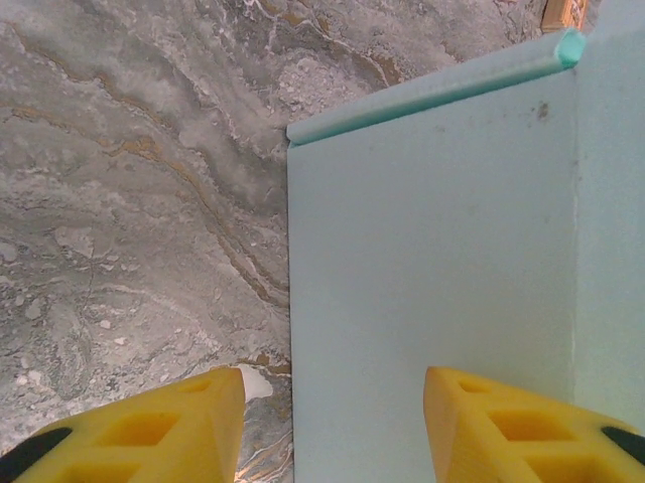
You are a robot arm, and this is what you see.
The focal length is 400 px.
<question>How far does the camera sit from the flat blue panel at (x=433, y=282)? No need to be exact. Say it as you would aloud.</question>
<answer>eleven centimetres</answer>
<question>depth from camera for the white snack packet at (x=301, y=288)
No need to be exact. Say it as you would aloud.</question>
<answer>not found</answer>
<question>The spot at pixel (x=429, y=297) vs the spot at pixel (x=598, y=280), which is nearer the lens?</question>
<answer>the spot at pixel (x=598, y=280)</answer>
